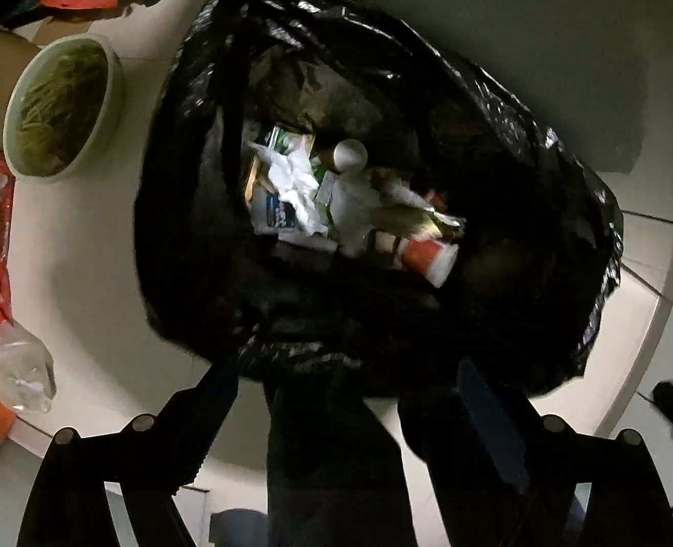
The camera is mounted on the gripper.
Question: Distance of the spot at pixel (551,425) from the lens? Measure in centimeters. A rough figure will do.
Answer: 6 cm

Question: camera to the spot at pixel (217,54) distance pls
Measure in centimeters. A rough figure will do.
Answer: 12 cm

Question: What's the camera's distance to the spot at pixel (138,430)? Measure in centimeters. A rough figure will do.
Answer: 6 cm

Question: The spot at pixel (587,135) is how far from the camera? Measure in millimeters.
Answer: 145 mm

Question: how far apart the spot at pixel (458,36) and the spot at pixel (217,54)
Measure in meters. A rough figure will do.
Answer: 0.12 m

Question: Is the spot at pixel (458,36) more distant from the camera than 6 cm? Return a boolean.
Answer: true

